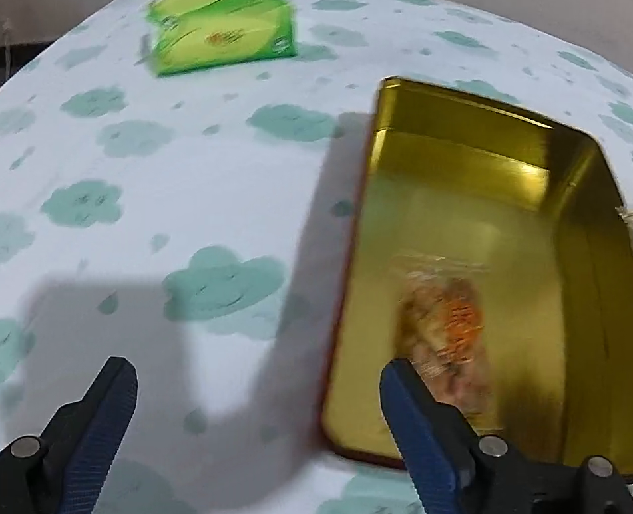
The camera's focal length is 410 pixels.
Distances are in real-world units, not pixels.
> How far would I have to move to get from point x=237, y=3 to point x=236, y=510 in a straight line? No need to be exact. Tell me briefly.
Close to 38 centimetres.
> the depth at point x=358, y=330? No need to be exact. Tell me briefly.
Close to 21 centimetres.
> How do point x=237, y=3 and point x=189, y=163 compare, which is closer to the camera? Tell me briefly.
Point x=189, y=163 sits closer.
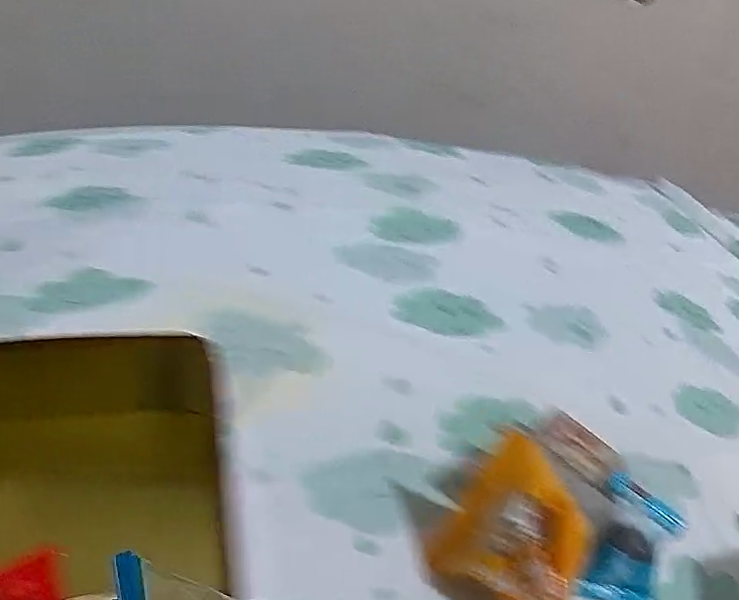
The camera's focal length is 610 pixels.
> How far would I have to move to get from point x=200, y=537 to point x=253, y=163 in a straight line? No need to be exact. Tell me briefly.
Close to 35 centimetres.
> the depth at point x=414, y=45? No need to be exact. Tell me briefly.
Close to 114 centimetres.
> How do point x=200, y=537 and point x=425, y=203 compare, which is closer to the camera? Tell me briefly.
Point x=200, y=537 sits closer.
